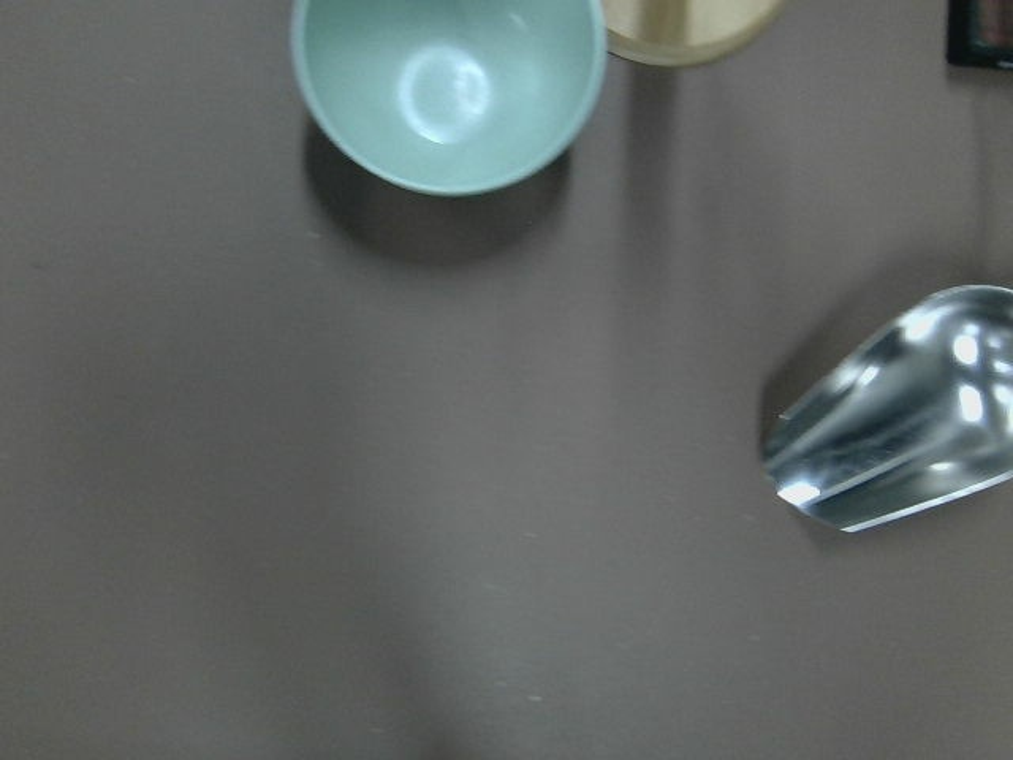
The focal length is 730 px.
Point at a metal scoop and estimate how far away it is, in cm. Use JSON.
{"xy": [902, 431], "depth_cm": 36.9}
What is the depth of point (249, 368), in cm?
36.2
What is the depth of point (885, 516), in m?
0.364
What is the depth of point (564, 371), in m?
0.377
